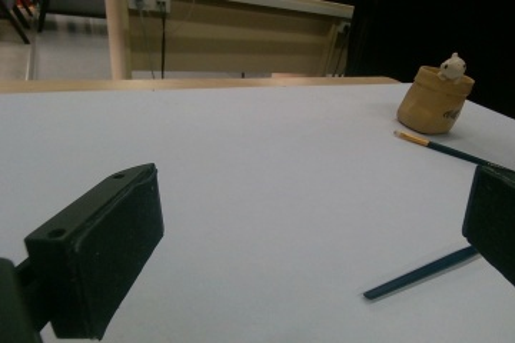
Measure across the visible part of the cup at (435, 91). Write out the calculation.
Real size ≈ 7.2 cm
Opposite edges: (414, 80), (462, 106)
Size in pixels = sqrt((462 - 414)^2 + (106 - 80)^2) = 55 px
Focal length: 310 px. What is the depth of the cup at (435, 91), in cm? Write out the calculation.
Distance = focal length * real size / size in pixels = 310 * 7.2 / 55 = 40.6 cm
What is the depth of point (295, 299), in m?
0.18
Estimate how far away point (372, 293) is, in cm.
18.4
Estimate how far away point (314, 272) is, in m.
0.19
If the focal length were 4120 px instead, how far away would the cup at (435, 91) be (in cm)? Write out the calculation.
Distance = focal length * real size / size in pixels = 4120 * 7.2 / 55 = 539.3 cm
